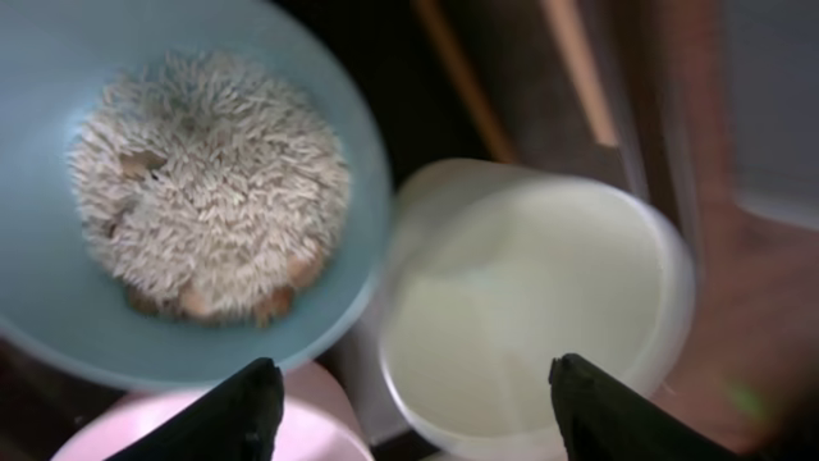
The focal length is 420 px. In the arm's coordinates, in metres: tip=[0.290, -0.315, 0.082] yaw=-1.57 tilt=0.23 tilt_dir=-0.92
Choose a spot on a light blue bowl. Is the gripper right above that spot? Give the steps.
Light blue bowl: pixel (72, 40)
Going straight down, the gripper lands at: (404, 364)
Offset right in the image ≈ -0.091 m
Offset up in the image ≈ 0.077 m
Image right, in the arm's axes = (cos(yaw), sin(yaw)) = (cos(-1.57), sin(-1.57)) = (0.001, -1.000)
Image up, in the arm's axes = (-sin(yaw), cos(yaw)) = (1.000, 0.001)
Move = offset right × image right + offset up × image up = -0.091 × (0.001, -1.000) + 0.077 × (1.000, 0.001) = (0.077, 0.091) m
Goal = tip + move = (0.290, -0.315) + (0.077, 0.091) = (0.367, -0.224) m
Distance to move = √(0.077² + 0.091²) = 0.119 m
Lined up (within 0.02 m)? 0.119 ≥ 0.02, so no
